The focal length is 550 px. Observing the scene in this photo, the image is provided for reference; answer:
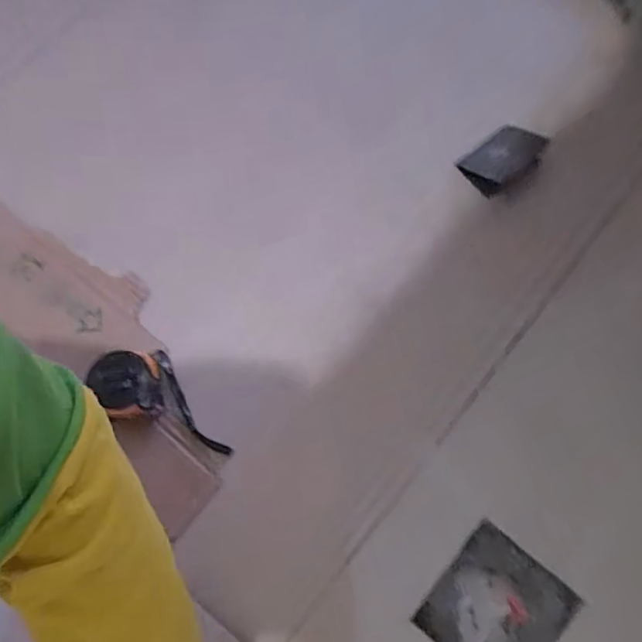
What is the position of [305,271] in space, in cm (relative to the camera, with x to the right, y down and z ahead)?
(-1.5, -4.8, 53.2)

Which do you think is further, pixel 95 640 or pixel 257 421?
pixel 257 421

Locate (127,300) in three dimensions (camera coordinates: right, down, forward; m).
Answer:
(-0.190, -0.020, 0.540)

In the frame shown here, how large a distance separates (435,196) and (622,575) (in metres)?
0.410

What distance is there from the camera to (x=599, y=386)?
0.533 metres

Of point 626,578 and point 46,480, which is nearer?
point 46,480

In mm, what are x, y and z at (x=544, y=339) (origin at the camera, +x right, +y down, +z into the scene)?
(212, 17, 520)

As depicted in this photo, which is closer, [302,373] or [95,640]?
[95,640]

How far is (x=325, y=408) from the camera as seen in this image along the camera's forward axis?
505mm

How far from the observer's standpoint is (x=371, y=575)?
0.479 metres

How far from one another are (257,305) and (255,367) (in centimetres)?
6.0

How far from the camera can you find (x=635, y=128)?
629mm

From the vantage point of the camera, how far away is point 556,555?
0.471 metres

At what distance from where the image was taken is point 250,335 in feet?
1.712

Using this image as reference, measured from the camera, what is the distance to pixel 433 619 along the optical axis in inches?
18.57

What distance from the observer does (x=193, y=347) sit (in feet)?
1.712

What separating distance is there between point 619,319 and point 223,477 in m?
0.398

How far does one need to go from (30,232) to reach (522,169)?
50.5 centimetres

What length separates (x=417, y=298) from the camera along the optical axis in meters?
0.534

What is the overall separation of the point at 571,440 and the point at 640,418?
6.8cm

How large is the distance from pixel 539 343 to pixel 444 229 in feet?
0.474
